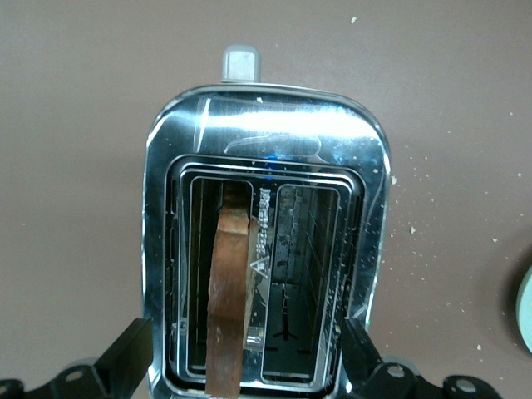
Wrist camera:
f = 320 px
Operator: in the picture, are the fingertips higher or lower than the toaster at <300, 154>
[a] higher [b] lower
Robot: b
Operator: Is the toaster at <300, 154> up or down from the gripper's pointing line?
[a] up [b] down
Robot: a
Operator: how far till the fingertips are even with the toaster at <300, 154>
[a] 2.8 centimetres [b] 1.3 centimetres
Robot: a
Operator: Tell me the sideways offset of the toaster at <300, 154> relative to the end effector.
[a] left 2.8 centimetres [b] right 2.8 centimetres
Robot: b
